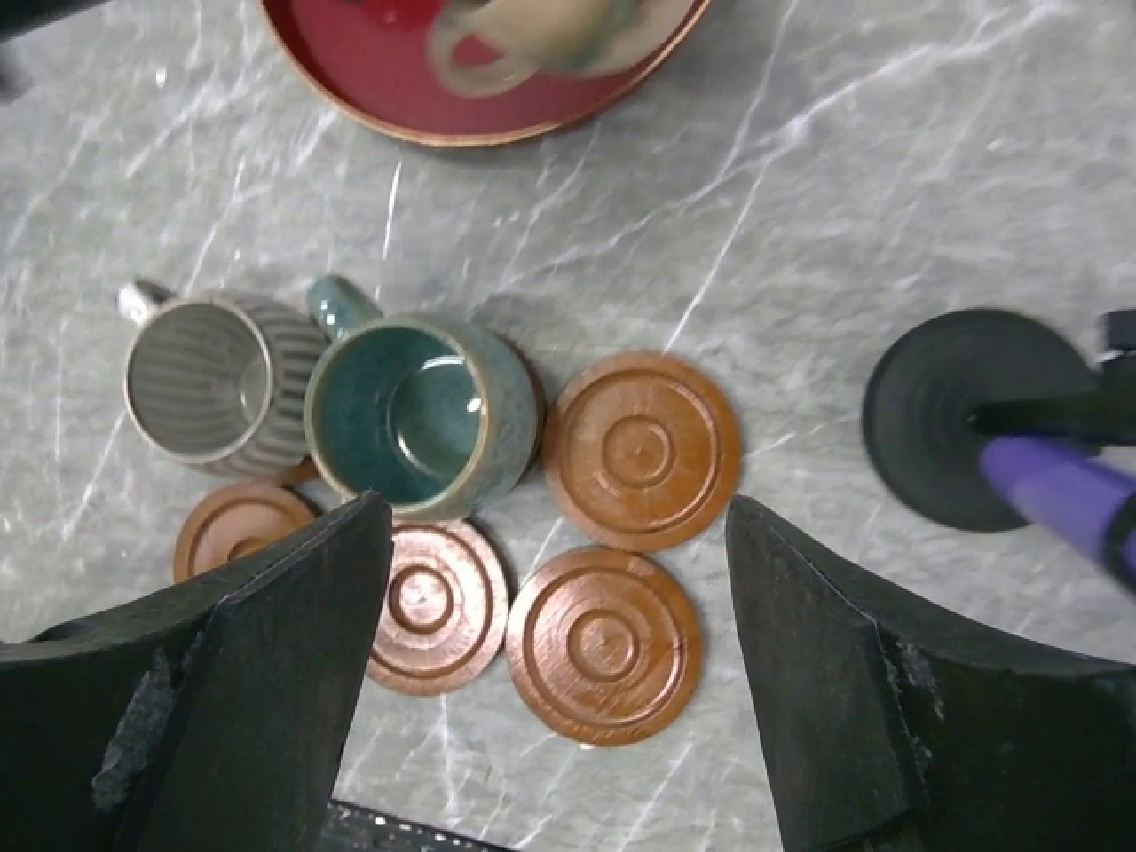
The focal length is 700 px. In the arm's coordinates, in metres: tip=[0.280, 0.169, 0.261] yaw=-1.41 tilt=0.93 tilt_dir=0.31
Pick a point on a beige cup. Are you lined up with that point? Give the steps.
Beige cup: pixel (561, 36)
Where the gripper would land if lowered vertically: (663, 475)
Error right in the picture ≈ -0.023 m
Error up in the picture ≈ 0.166 m
Picture right, in the arm's axes = (cos(yaw), sin(yaw)) = (cos(-1.41), sin(-1.41)) = (0.160, -0.987)
Picture up, in the arm's axes = (-sin(yaw), cos(yaw)) = (0.987, 0.160)
Move = error right · picture right + error up · picture up = -0.023 · (0.160, -0.987) + 0.166 · (0.987, 0.160) = (0.160, 0.049) m
New position = tip + move = (0.280, 0.169) + (0.160, 0.049) = (0.440, 0.218) m
Length of the move = √(0.160² + 0.049²) = 0.167 m
Lined up (within 0.02 m)? 0.167 ≥ 0.02, so no
